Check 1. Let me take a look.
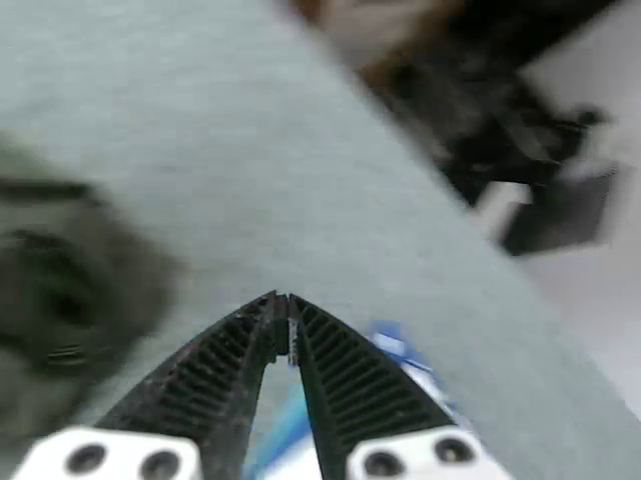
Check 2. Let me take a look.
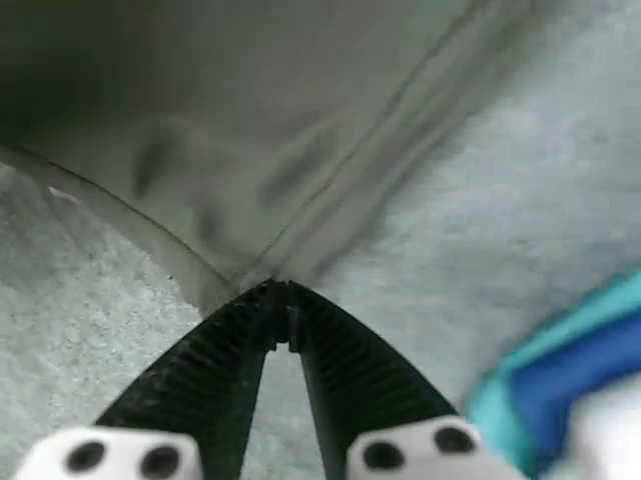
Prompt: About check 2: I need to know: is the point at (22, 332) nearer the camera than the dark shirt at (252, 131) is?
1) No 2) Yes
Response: 1

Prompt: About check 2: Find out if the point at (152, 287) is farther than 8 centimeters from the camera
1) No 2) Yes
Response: 2

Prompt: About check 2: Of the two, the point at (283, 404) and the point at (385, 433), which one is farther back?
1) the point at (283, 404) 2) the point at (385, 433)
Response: 1

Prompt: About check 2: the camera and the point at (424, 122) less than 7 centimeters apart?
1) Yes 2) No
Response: 2

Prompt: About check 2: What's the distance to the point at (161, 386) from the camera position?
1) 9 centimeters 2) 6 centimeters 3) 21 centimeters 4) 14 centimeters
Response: 1

